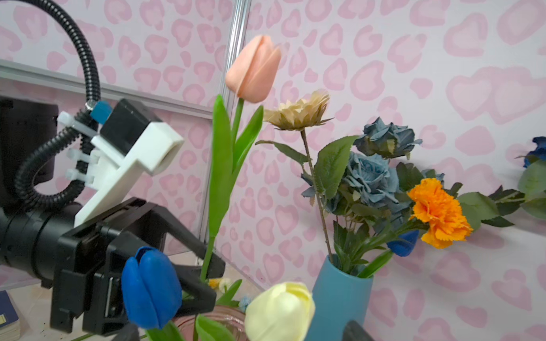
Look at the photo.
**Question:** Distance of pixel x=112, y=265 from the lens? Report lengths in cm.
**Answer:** I'd estimate 15.3 cm.

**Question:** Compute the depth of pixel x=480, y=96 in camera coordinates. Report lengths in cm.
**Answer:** The camera is 46.5 cm from pixel x=480, y=96.

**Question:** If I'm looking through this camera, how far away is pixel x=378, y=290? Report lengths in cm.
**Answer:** Somewhere near 53.3 cm.

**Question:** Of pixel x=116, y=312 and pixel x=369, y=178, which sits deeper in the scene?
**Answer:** The more distant is pixel x=369, y=178.

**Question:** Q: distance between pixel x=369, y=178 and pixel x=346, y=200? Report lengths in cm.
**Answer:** ~6.4 cm

